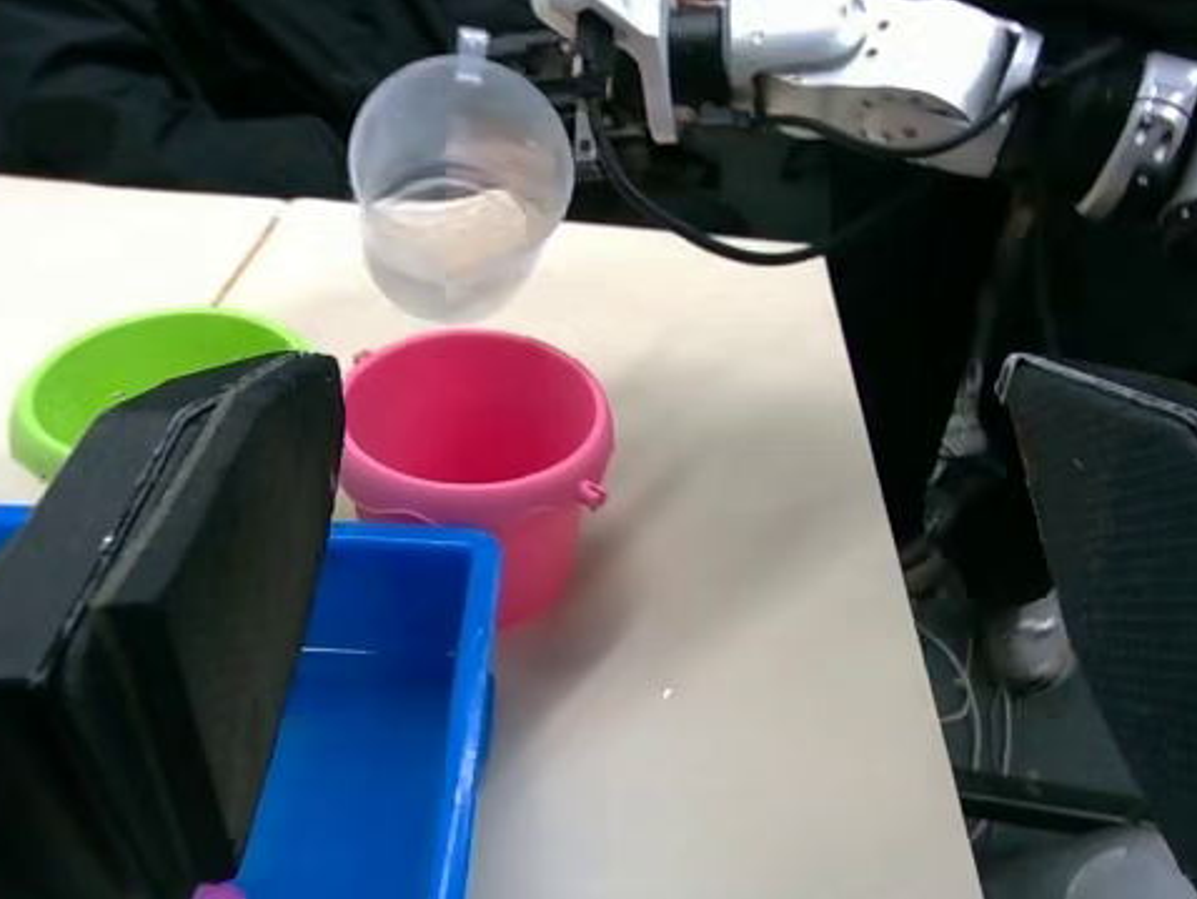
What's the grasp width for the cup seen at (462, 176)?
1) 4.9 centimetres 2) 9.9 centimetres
2)
